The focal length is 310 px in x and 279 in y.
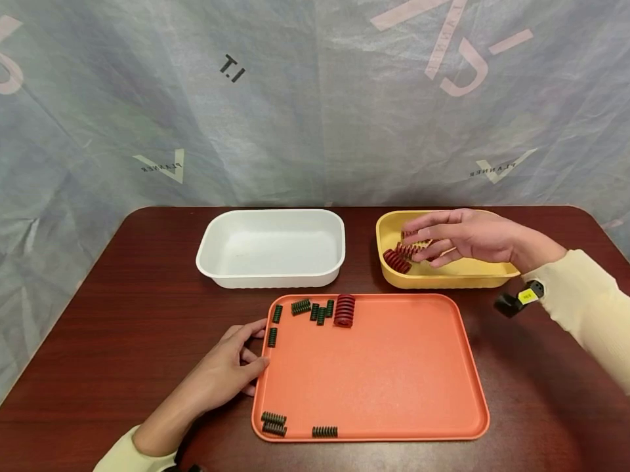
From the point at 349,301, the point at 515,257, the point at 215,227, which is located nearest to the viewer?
the point at 515,257

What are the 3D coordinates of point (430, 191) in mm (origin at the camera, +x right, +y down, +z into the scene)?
(238, -103, 622)

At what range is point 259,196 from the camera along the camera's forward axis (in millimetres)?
662

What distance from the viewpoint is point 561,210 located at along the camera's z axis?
2.141 feet

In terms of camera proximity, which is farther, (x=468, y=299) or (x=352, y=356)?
(x=468, y=299)

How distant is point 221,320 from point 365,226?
33.3 centimetres

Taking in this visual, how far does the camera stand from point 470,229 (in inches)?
14.54

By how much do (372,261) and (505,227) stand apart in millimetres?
263

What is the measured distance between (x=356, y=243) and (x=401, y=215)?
0.364 ft

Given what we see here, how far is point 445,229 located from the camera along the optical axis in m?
0.387

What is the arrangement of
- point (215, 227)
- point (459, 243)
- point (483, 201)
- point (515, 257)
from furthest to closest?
1. point (483, 201)
2. point (215, 227)
3. point (459, 243)
4. point (515, 257)

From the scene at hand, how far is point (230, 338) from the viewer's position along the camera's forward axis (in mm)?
438

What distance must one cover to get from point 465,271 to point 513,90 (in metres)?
0.326

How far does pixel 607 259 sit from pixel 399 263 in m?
0.424

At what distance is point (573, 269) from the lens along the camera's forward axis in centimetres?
31.1

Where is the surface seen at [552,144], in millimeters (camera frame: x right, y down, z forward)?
(420, -181, 515)

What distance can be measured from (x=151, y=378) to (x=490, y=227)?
0.521m

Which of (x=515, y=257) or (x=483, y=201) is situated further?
(x=483, y=201)

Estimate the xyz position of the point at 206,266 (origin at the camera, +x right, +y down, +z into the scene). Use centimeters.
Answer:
(-18.0, 5.7, 53.8)

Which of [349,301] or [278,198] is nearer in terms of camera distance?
[349,301]

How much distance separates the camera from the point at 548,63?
1.296 feet

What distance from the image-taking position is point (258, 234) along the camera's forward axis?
0.608 metres

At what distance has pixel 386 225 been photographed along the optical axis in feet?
1.871
